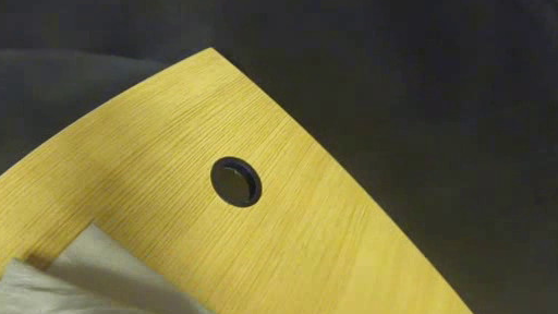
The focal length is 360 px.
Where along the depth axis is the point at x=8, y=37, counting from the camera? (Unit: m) 0.301 m.
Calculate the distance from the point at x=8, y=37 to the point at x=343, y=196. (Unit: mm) 489 mm.
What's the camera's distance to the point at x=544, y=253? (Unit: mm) 351 mm.
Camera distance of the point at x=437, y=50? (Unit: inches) 12.1 in.
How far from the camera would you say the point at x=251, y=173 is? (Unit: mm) 373 mm.
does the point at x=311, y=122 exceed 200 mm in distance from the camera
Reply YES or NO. YES.
